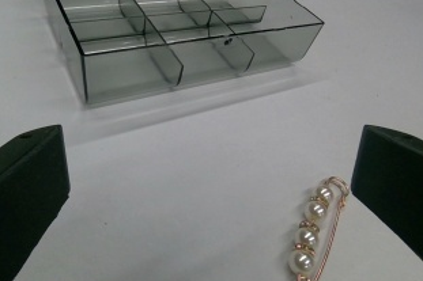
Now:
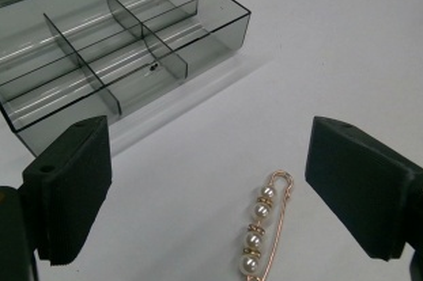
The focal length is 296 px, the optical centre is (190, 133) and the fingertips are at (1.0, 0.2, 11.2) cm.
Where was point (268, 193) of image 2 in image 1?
[324, 195]
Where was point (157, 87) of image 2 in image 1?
[213, 72]
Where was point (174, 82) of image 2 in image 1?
[232, 72]
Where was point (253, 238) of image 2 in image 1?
[307, 234]
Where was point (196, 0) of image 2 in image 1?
[265, 7]
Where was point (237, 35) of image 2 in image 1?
[302, 45]
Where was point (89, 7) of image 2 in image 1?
out of view
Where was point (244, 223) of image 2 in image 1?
[294, 220]
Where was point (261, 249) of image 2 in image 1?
[315, 248]
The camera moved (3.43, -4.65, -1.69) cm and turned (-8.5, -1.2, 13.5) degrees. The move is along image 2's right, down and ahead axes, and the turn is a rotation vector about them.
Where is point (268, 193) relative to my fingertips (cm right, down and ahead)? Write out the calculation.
Match in image 1: (324, 195)
Lens distortion: small
Without the rotation = (324, 195) rotated by (8.5, 1.2, -13.5) degrees = (336, 118)
Shift in y = 118 - 193 = -75 px
Pixels from centre = 118 - 133 = -15 px
Depth = (focal length · move down - pixels from centre · move ahead) / shift = (296 · (-4.65) - (-15) · (-1.69)) / (-75) = (-1376.4 - 25.35) / (-75) = -1401.75 / (-75) = 18.7 cm
Right of the camera = (x - centre x) · depth / focal length = (268 - 190) · 18.7 / 296 = 4.9 cm
Down from the camera = (y - centre y) · depth / focal length = (193 - 133) · 18.7 / 296 = 3.8 cm
Offset = (right, down, depth) - fingertips = (4.9, 3.8, 18.7) - (1.0, 0.2, 11.2) = (3.9, 3.6, 7.5) cm
Between the fingers? no
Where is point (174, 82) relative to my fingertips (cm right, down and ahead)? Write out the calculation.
Match in image 1: (232, 72)
Lens distortion: small
Without the rotation = (232, 72) rotated by (8.5, 1.2, -13.5) degrees = (219, 15)
Shift in y = 15 - 82 = -67 px
Pixels from centre = 15 - 133 = -118 px
Depth = (focal length · move down - pixels from centre · move ahead) / shift = (296 · (-4.65) - (-118) · (-1.69)) / (-67) = (-1376.4 - 199.42) / (-67) = -1575.82 / (-67) = 23.5 cm
Right of the camera = (x - centre x) · depth / focal length = (174 - 190) · 23.5 / 296 = -1.3 cm
Down from the camera = (y - centre y) · depth / focal length = (82 - 133) · 23.5 / 296 = -4.0 cm
Offset = (right, down, depth) - fingertips = (-1.3, -4.0, 23.5) - (1.0, 0.2, 11.2) = (-2.3, -4.2, 12.3) cm
Between the fingers? no
